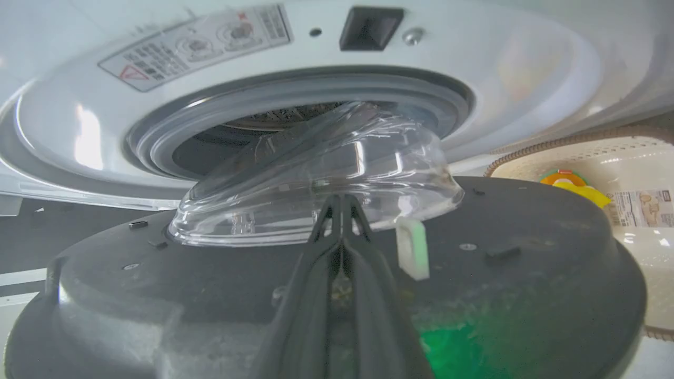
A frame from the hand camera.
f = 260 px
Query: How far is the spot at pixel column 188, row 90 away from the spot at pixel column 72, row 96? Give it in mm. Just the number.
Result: 46
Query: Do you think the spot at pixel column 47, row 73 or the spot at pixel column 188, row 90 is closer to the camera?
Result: spot at pixel column 47, row 73
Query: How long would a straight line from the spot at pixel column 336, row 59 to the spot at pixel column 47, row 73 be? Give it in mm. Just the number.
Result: 108
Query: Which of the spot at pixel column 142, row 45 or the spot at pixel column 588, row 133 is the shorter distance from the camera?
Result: spot at pixel column 142, row 45
